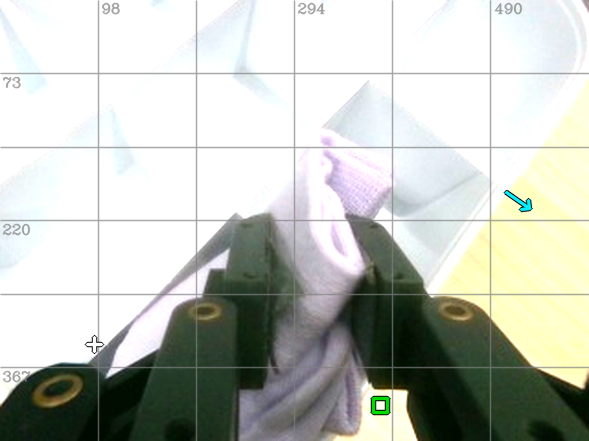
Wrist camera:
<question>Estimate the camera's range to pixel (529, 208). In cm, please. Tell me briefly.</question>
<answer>Its depth is about 23.2 centimetres.</answer>
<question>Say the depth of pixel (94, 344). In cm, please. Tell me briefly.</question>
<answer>About 16.0 centimetres.</answer>
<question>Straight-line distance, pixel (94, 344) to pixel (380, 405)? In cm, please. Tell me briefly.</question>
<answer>12.8 centimetres</answer>
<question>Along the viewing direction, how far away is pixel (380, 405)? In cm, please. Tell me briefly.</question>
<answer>The depth is 18.4 centimetres.</answer>
